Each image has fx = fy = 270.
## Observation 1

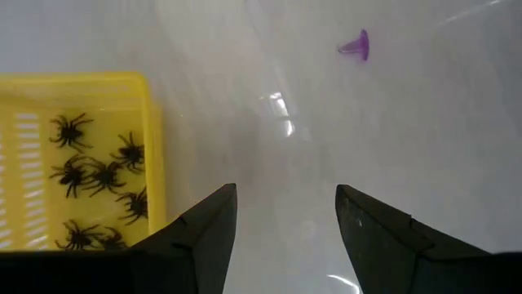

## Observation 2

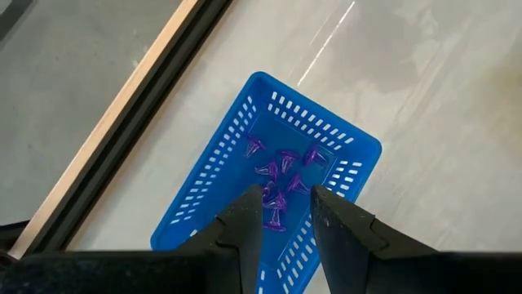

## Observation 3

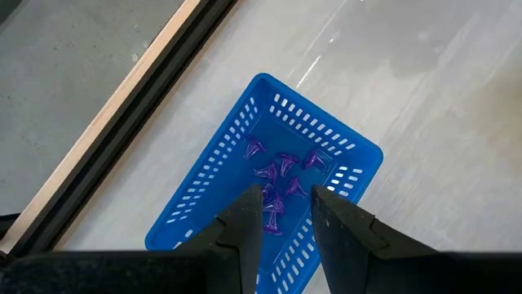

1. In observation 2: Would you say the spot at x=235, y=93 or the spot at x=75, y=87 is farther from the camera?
The farther one is the spot at x=75, y=87.
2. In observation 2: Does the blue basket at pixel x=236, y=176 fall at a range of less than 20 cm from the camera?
No
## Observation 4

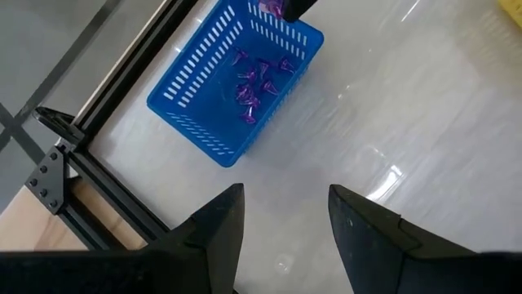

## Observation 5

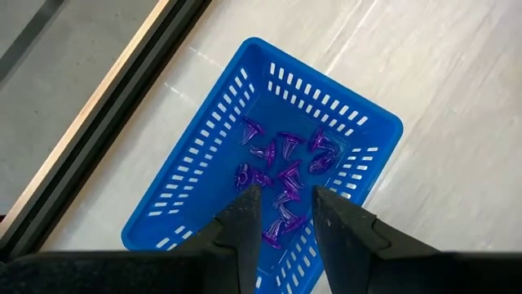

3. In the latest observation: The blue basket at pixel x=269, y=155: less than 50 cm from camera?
Yes
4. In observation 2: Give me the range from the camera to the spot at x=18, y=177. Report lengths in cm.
Close to 106.7 cm.
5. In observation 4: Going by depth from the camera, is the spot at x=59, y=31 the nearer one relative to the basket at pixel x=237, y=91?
No
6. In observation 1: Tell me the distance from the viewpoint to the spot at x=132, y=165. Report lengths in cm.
The camera is 20.1 cm from the spot at x=132, y=165.
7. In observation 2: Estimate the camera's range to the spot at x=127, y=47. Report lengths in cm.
Roughly 110.3 cm from the viewpoint.
